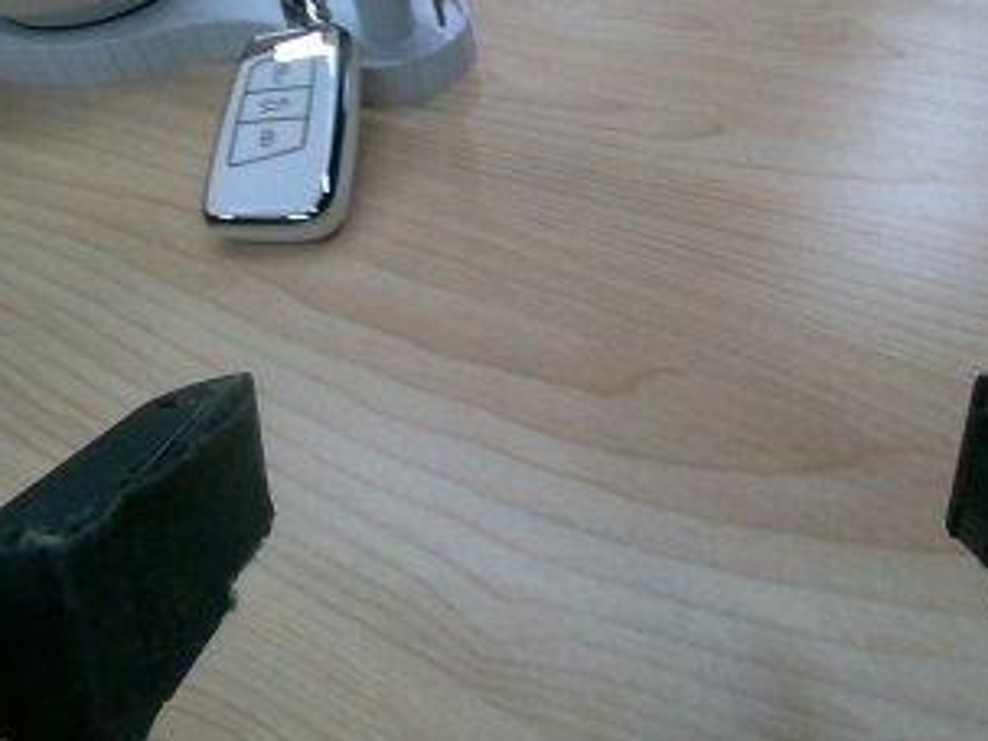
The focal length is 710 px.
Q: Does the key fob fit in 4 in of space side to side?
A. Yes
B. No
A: A. Yes
